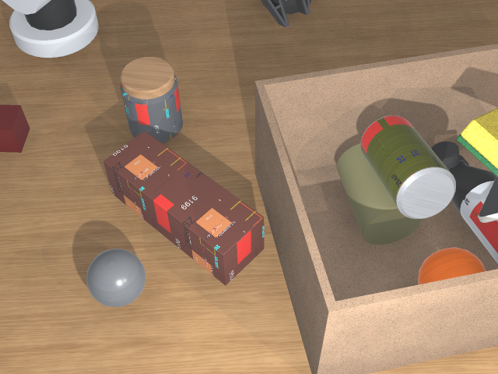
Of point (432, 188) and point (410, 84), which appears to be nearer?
point (432, 188)

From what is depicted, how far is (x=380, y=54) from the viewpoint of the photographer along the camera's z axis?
3.341ft

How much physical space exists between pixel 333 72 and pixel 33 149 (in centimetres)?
44.1

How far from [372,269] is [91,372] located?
1.134ft

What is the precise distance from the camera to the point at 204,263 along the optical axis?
0.767m

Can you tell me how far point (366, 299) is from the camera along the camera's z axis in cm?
56.0

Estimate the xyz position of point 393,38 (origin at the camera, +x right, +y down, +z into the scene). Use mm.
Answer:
(236, -243, 1043)

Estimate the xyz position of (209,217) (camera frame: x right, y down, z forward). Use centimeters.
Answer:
(-4.6, 3.6, 74.0)

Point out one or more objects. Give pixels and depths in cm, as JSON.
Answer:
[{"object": "cap", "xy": [447, 153], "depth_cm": 81.0}, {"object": "box", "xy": [186, 206], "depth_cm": 75.0}]

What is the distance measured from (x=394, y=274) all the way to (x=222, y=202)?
0.224 meters

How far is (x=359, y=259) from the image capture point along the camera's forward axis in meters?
0.780

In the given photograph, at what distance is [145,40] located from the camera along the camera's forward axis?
3.432 feet

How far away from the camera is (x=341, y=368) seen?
665 mm

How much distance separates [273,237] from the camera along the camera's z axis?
0.802m

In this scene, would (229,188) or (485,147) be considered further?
(229,188)

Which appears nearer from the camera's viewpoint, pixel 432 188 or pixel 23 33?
pixel 432 188

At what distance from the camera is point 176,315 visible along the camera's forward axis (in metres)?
0.740

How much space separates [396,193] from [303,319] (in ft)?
0.553
